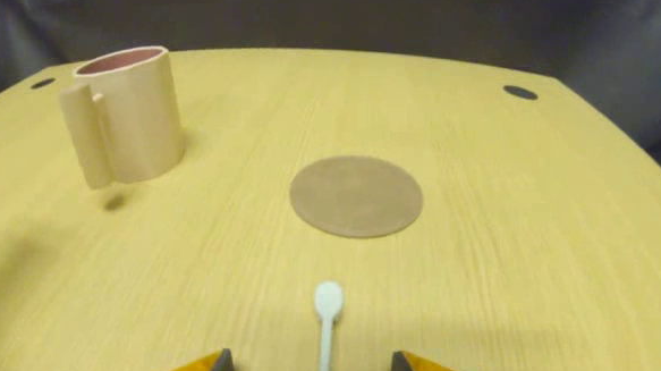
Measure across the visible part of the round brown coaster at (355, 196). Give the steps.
Physical size ≈ 9.1 cm
Edge pixels: (289, 197), (422, 197)
Apparent size = 422 - 289 = 133 px
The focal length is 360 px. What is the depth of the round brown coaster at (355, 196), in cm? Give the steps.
Distance = focal length · physical size / apparent size = 360 · 9.1 / 133 = 24.6 cm
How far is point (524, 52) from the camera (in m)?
0.519
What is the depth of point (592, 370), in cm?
12.9
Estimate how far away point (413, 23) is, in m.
0.534
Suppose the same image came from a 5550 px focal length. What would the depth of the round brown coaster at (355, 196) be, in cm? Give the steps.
Distance = focal length · physical size / apparent size = 5550 · 9.1 / 133 = 379.7 cm
